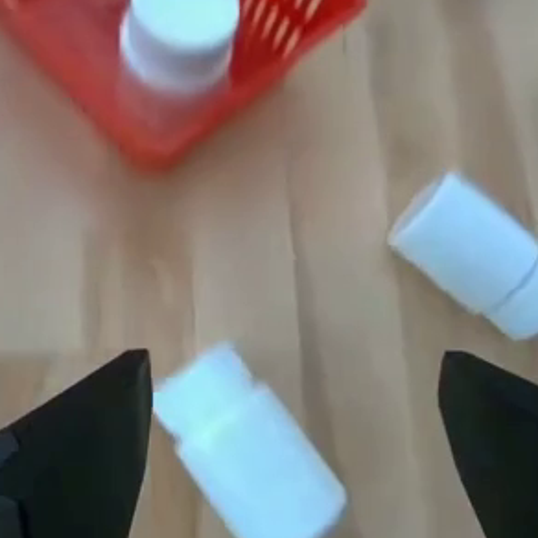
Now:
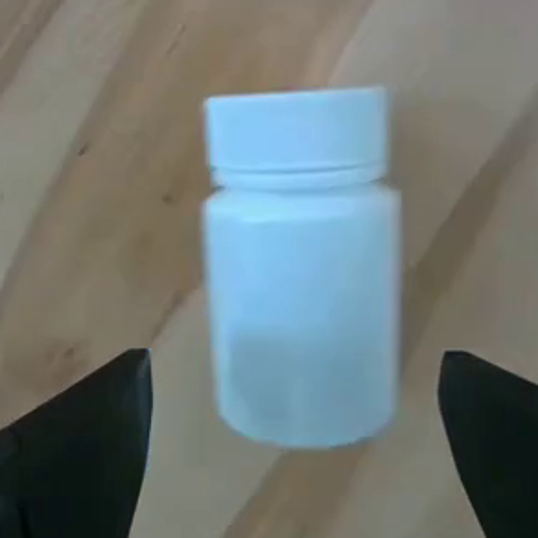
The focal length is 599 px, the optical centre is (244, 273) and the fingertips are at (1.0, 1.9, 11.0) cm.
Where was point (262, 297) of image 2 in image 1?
[235, 475]
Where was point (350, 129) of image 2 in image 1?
[223, 365]
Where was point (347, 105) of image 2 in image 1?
[216, 359]
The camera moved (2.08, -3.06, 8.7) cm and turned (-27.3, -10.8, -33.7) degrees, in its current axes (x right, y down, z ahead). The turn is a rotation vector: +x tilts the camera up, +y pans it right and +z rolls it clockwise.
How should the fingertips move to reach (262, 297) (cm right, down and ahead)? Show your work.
Same point in image 1: (235, 475)
Lens distortion: small
Corrected for the turn = (235, 475) rotated by (27.3, 10.8, 33.7) degrees = (317, 192)
Shift in y = 192 − 297 = -105 px
Pixels from centre = 192 − 273 = -81 px
Depth = (focal length × move down − pixels from centre × move ahead) ÷ shift = (599 × (-3.06) − (-81) × 8.7) ÷ (-105) = (-1832.94 − (-704.7)) ÷ (-105) = -1128.24 ÷ (-105) = 10.7 cm
Right of the camera = (x − centre x) × depth ÷ focal length = (262 − 244) × 10.7 ÷ 599 = 0.3 cm
Down from the camera = (y − centre y) × depth ÷ focal length = (297 − 273) × 10.7 ÷ 599 = 0.4 cm
From the fingertips = (right, down, depth) − fingertips = (0.3, 0.4, 10.7) − (1.0, 1.9, 11.0) = (-0.7, -1.5, -0.3) cm
Between the fingers? maybe
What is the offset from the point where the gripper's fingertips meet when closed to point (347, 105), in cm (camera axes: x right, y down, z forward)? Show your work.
Same point in image 1: (216, 359)
Lens distortion: small, but the point shifts too little to triangulate reliably
Depth ≈ 10.6 cm
Right of the camera = (x − centre x) × depth ÷ focal length = (347 − 244) × 10.6 ÷ 599 = 1.8 cm
Down from the camera = (y − centre y) × depth ÷ focal length = (105 − 273) × 10.6 ÷ 599 = -3.0 cm
From the fingertips = (right, down, depth) − fingertips = (1.8, -3.0, 10.6) − (1.0, 1.9, 11.0) = (0.8, -4.9, -0.4) cm
Between the fingers? no
